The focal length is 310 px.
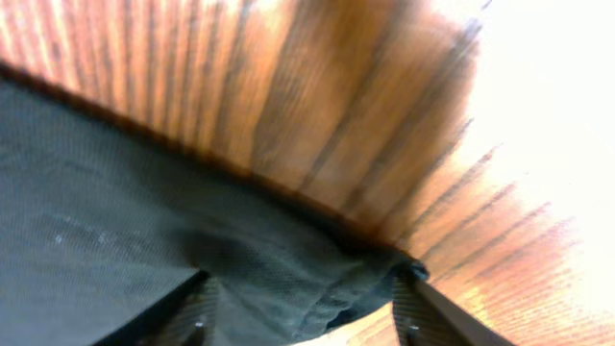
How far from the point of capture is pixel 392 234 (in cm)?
8.4

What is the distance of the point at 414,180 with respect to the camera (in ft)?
0.228

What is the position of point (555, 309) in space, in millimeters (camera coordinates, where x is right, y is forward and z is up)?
(91, 112, -50)

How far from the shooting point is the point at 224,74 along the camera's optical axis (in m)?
0.054

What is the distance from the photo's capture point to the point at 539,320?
0.120 meters

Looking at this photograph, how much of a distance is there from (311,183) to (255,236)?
0.022 metres

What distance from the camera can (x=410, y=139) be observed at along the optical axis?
0.203 ft

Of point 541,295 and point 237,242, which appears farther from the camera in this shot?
point 541,295

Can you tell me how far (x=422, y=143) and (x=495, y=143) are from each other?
0.046ft

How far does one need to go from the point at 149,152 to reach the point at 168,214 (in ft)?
0.063

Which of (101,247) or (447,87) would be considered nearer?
(447,87)

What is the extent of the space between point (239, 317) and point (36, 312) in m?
0.096

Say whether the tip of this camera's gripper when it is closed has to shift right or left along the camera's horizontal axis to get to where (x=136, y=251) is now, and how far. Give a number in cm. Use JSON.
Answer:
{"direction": "left", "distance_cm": 4.9}

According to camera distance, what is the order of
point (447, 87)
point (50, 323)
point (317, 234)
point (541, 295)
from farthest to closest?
point (50, 323)
point (541, 295)
point (317, 234)
point (447, 87)

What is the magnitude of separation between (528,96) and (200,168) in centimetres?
6.5

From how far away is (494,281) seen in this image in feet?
0.327

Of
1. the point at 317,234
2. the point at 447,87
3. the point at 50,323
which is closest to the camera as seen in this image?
the point at 447,87

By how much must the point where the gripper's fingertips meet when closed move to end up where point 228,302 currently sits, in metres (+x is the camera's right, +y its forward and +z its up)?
(-0.027, 0.016, -0.012)

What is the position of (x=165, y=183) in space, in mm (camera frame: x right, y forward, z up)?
(-31, 70, -3)

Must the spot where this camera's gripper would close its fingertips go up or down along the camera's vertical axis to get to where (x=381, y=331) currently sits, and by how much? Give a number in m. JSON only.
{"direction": "down", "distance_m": 0.035}

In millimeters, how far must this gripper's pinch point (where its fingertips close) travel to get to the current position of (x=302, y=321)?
24

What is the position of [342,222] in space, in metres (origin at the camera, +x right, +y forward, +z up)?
(0.010, 0.082, -0.013)

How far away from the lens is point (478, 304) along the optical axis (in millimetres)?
112

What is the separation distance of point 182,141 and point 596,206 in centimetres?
9.5

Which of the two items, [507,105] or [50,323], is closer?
[507,105]

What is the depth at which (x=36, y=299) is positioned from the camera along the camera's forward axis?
12.6 cm

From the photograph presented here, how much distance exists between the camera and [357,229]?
8.4 cm
